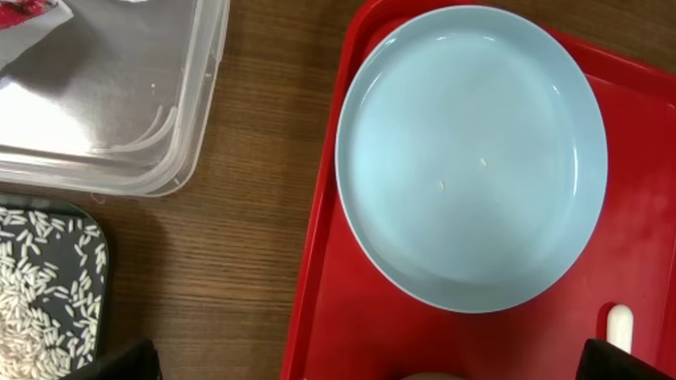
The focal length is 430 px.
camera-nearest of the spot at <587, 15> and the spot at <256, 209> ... The spot at <256, 209>
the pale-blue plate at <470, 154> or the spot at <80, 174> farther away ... The pale-blue plate at <470, 154>
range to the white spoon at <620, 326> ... 28.9 cm
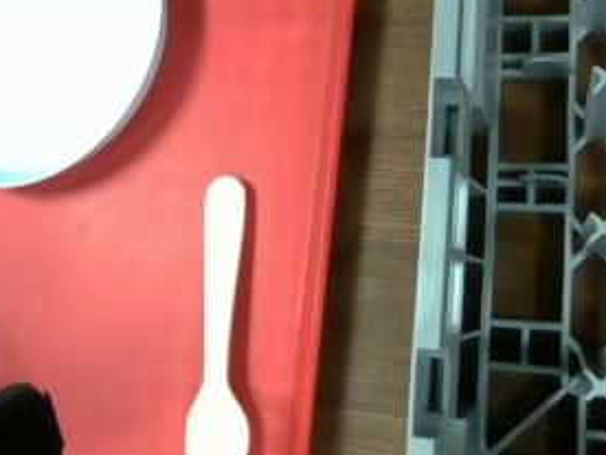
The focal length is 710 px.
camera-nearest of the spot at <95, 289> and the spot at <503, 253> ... The spot at <503, 253>
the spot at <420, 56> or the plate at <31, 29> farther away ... The plate at <31, 29>
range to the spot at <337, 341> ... 35.8 cm
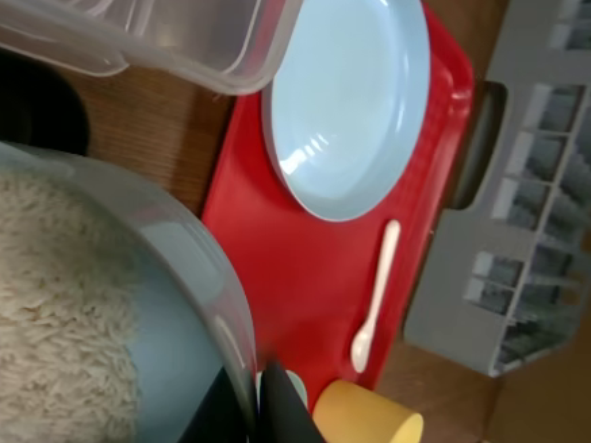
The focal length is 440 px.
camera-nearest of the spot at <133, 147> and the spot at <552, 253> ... The spot at <133, 147>
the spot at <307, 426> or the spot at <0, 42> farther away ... The spot at <0, 42>
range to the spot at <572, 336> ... 86.1 cm
